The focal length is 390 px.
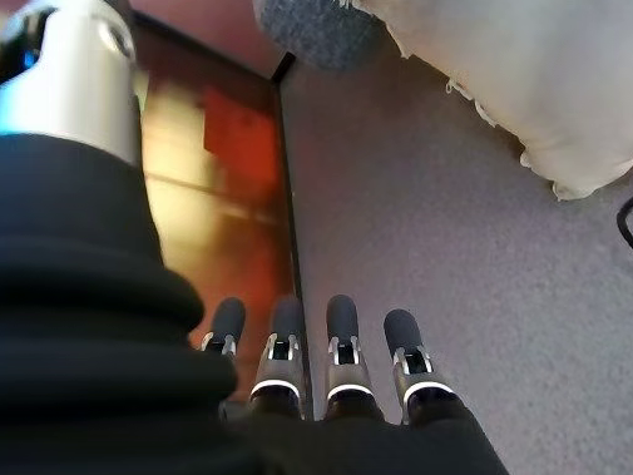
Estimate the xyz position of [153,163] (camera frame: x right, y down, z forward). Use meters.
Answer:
(-0.399, -0.180, 0.930)

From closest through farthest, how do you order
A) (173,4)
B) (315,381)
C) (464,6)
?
(464,6) < (315,381) < (173,4)

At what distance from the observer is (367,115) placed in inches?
36.09

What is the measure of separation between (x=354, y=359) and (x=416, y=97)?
76.4 cm

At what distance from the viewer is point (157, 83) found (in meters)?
1.066

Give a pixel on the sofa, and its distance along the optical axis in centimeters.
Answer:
(315, 5), 50.3 centimeters

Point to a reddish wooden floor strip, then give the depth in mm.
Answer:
(216, 139), 1083 mm

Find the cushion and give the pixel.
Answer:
(565, 36)

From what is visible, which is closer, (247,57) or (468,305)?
(468,305)

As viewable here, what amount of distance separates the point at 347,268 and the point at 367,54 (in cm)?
43.0

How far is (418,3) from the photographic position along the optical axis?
438 mm

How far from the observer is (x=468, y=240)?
0.641 m

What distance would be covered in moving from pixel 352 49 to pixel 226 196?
1.802ft

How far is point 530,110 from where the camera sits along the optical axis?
1.624ft

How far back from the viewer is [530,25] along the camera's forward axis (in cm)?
41.4

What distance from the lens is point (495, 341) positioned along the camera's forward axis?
573 millimetres

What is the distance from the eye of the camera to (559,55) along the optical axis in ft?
1.410

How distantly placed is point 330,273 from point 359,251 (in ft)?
0.331

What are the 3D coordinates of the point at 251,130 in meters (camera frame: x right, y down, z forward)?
(-0.206, -0.329, 1.184)

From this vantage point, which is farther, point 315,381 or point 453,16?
point 315,381
